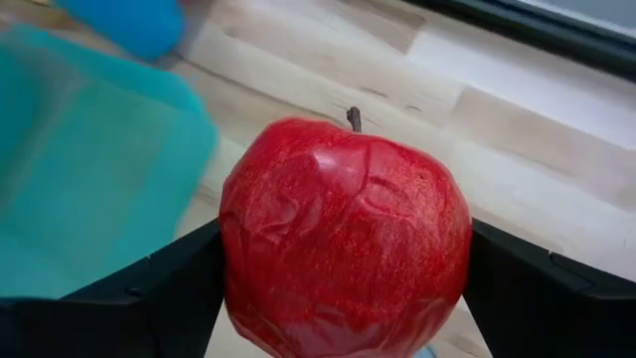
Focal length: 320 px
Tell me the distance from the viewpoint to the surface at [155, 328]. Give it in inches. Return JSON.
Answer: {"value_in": 2.4}
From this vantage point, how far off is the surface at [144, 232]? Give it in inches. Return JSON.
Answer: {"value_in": 10.8}
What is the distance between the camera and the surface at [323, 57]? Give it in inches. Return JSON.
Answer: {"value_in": 11.3}
